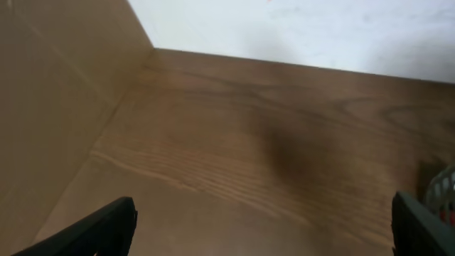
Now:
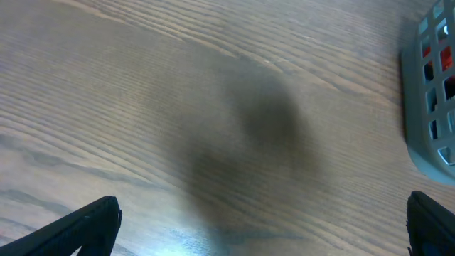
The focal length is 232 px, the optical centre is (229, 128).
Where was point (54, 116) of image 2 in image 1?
out of view
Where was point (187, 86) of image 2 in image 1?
[246, 246]
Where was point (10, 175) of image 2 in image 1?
out of view
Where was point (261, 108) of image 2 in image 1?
out of view
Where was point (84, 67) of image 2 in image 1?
[176, 232]
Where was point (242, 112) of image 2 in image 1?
out of view
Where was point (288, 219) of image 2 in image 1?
out of view
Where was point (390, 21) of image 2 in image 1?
[407, 167]
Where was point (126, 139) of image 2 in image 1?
out of view
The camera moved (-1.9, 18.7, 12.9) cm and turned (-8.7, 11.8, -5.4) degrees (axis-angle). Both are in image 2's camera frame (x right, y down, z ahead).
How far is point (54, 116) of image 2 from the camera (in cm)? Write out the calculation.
Same point in image 1: out of view, so can't triangulate
Estimated depth ≈ 25.7 cm
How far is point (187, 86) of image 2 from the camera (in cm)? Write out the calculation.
Same point in image 1: (246, 246)
Lens distortion: small
With the camera's turn undone = (246, 246) rotated by (8.7, -11.8, 5.4) degrees = (189, 204)
Parallax in y = 204 - 86 = 118 px
Pixels from centre = 204 - 128 = 76 px
Depth = (focal length · move down - pixels from centre · move ahead) / parallax = (232 · 18.7 - 76 · 12.9) / 118 = (4338.4 - 980.4) / 118 = 3358 / 118 = 28.5 cm
